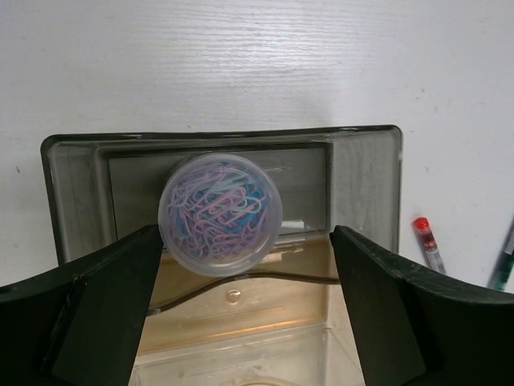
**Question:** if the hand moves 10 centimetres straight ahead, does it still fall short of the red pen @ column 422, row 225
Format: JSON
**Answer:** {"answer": false}

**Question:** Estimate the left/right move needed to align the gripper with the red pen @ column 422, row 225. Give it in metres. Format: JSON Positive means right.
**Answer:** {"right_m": 0.134}

